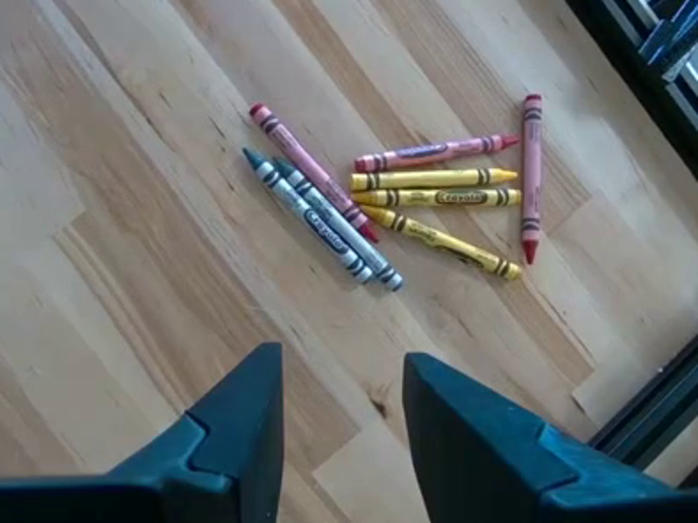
Is the gripper's left side, from the camera's view, the side facing the yellow crayon seen at [500, 266]?
no
If sunlight bounced off a mirror at the yellow crayon seen at [500, 266] and landed on the red crayon seen at [264, 116], which way in the frame would the reflected light travel, left or right?
left
If the photo is rotated 90 degrees clockwise, which ends up farther right: the red crayon seen at [264, 116] or the yellow crayon seen at [500, 266]?
the red crayon
